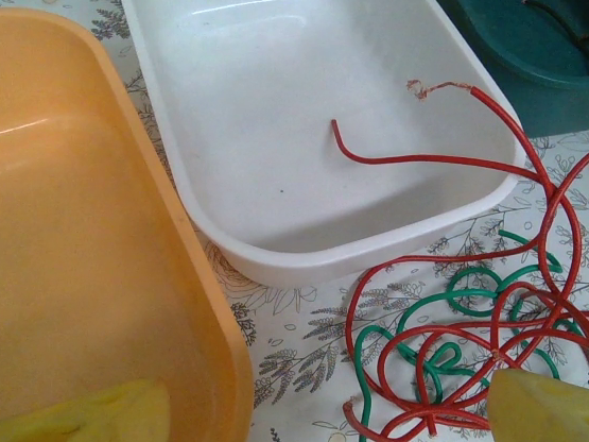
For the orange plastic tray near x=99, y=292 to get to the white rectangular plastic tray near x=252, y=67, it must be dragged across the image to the right.
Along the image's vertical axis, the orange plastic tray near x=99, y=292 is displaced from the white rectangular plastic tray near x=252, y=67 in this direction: down.
